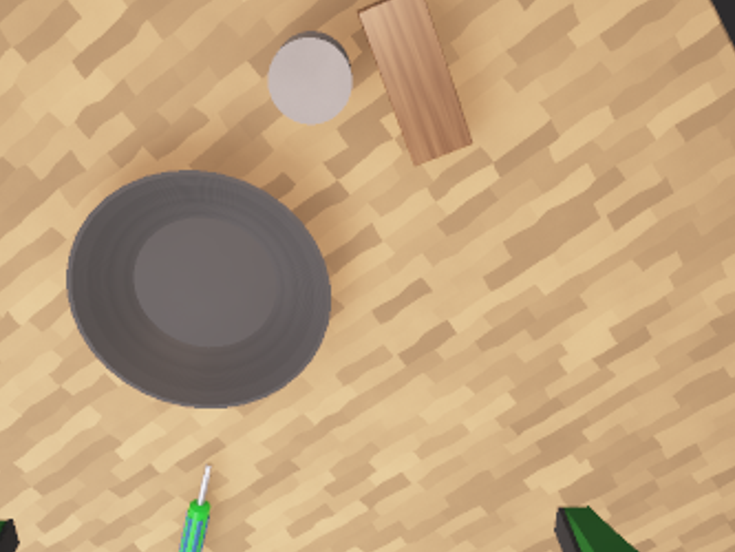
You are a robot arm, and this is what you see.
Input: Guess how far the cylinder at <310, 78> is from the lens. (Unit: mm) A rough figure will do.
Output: Approximately 381 mm.
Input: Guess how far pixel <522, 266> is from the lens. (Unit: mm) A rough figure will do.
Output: Approximately 463 mm.
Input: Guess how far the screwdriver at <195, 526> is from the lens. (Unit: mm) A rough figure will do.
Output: Approximately 519 mm.
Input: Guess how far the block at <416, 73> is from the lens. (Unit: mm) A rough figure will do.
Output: Approximately 397 mm.
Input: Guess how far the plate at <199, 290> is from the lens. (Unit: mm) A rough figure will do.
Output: Approximately 458 mm.
